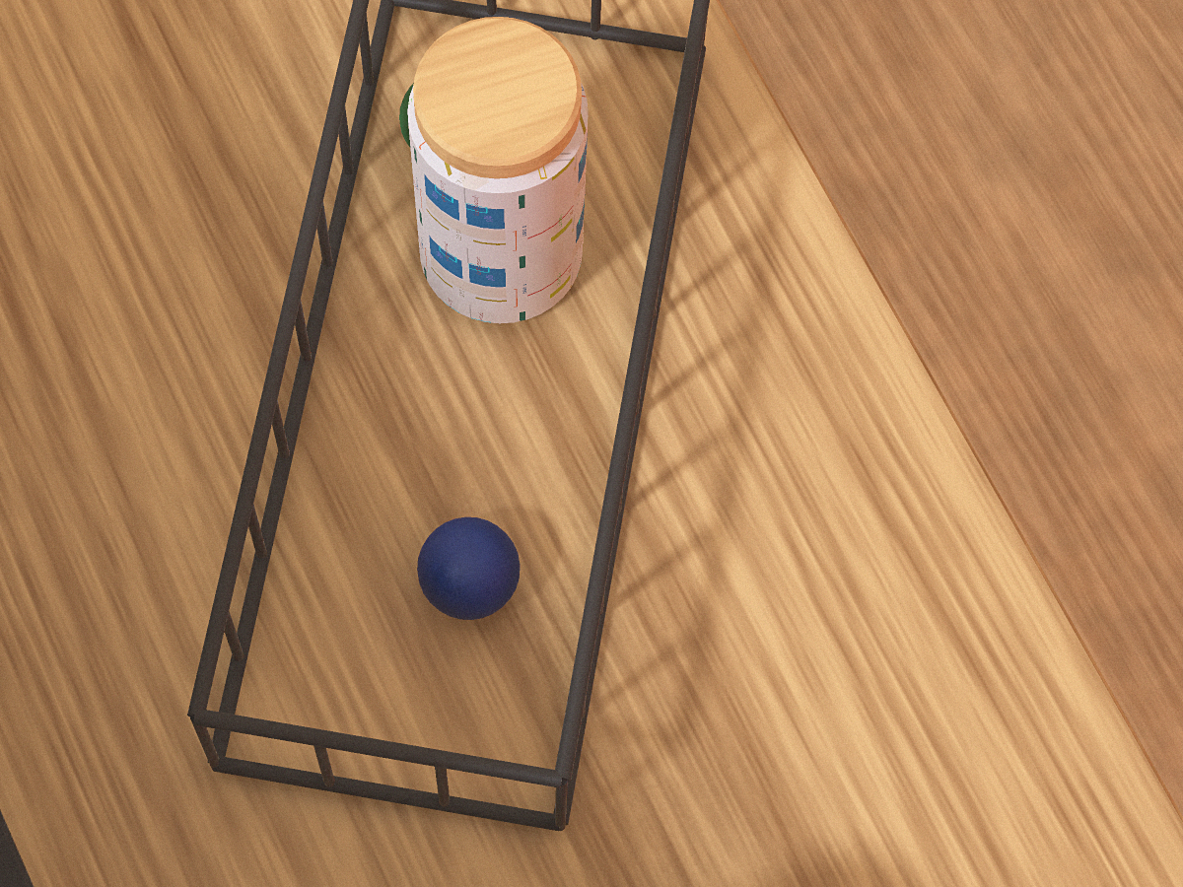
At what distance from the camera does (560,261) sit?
1178 millimetres

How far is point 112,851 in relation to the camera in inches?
44.48

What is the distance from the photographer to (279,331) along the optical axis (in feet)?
3.703

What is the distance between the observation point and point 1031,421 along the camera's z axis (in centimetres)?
211.4

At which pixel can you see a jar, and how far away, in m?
(499, 169), 1.079 m

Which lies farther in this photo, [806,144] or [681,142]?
[806,144]

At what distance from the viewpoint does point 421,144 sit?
1097 mm

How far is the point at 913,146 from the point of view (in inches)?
86.49

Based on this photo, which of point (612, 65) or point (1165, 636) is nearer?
point (612, 65)

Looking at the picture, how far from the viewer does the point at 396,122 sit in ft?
4.109

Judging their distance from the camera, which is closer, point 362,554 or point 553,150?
point 553,150

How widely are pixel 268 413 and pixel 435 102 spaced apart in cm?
14.3

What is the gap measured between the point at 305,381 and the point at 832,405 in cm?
22.9

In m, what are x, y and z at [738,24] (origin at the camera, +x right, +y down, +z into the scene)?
(0.119, -0.338, 2.234)

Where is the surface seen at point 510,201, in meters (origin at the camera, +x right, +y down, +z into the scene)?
(-0.032, -0.096, 1.100)

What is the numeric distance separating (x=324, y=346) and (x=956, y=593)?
0.964ft

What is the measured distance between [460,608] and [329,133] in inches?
8.13

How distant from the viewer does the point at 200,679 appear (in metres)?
1.075
